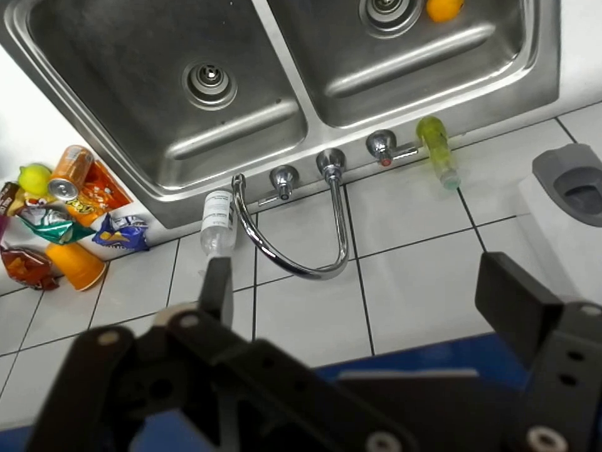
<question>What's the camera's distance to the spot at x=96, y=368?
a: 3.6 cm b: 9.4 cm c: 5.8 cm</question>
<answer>b</answer>
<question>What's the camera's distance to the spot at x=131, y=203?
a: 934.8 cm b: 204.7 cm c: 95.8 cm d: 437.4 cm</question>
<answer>c</answer>
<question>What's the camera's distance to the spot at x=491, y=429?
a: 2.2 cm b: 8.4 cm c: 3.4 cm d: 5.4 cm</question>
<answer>b</answer>
